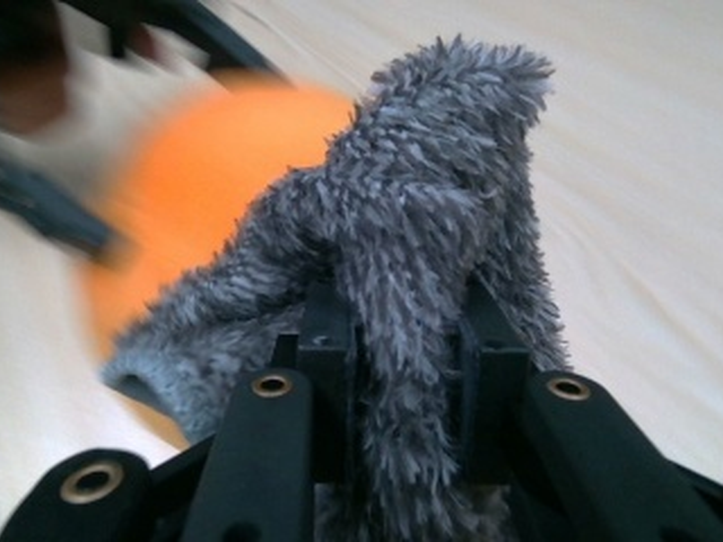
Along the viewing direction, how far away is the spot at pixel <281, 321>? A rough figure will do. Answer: Around 93 mm
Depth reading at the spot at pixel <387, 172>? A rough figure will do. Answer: Around 80 mm
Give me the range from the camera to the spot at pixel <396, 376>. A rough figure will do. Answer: Around 76 mm
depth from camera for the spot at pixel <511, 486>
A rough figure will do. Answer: Around 74 mm
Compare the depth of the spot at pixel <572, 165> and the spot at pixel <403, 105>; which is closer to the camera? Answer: The spot at pixel <403, 105>
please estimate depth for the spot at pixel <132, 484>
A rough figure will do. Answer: Around 54 mm
